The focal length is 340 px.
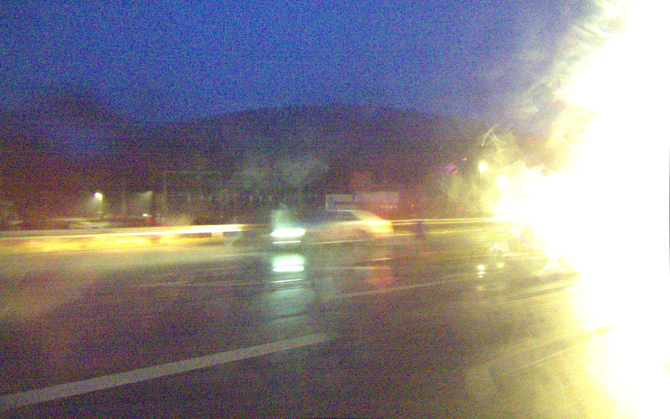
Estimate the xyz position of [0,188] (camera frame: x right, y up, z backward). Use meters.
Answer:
(-40.44, 2.77, -41.24)

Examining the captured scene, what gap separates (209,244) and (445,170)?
33.9ft

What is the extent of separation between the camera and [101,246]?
41.6ft

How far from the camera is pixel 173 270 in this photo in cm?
812

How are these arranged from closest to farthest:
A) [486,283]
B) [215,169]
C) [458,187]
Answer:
1. [486,283]
2. [458,187]
3. [215,169]

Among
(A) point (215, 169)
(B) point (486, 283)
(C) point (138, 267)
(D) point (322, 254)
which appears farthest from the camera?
(A) point (215, 169)

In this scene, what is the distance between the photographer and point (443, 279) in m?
7.36

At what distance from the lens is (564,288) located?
21.7 feet

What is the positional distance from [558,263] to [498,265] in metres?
2.10

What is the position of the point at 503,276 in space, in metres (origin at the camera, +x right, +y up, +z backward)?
(3.73, -1.39, -7.73)

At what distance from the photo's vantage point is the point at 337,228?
1312 cm

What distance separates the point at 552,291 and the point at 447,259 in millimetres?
3711

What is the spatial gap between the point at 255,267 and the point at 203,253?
311 cm

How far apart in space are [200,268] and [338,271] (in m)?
3.36

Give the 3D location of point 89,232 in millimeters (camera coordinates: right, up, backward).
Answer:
(-9085, -711, -12587)

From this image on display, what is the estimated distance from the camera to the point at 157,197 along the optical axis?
36206mm

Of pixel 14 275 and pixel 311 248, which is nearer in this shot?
pixel 14 275

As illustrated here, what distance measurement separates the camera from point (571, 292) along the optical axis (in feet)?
20.7

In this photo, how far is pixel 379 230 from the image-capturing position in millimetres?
14265

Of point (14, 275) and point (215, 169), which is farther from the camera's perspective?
point (215, 169)

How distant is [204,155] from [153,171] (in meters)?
9.66

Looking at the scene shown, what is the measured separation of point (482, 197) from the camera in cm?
3461

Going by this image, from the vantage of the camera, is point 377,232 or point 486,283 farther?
point 377,232
